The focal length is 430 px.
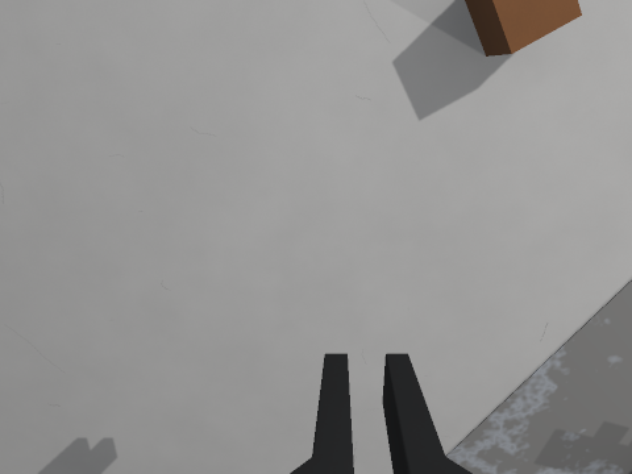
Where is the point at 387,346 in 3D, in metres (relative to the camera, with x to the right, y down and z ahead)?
(0.049, 0.075, 0.290)

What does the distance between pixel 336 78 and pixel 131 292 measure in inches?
7.21

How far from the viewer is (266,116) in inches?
9.33

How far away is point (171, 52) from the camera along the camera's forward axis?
0.743 feet

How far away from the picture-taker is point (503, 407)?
30.7 cm

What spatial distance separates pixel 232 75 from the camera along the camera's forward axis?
23.0 cm

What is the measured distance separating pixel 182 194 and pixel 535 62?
0.210m

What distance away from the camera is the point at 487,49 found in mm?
216

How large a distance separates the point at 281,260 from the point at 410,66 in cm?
13.5

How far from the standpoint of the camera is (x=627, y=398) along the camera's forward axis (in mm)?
303

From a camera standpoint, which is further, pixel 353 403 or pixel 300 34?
pixel 353 403

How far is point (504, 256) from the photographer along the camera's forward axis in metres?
0.265

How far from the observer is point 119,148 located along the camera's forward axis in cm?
24.5

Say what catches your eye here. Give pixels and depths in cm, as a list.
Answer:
- cube (518,21): 18.7 cm

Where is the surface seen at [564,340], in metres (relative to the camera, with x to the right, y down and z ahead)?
(0.171, 0.072, 0.287)

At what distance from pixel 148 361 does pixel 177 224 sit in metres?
0.104

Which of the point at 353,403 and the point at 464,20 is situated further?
the point at 353,403
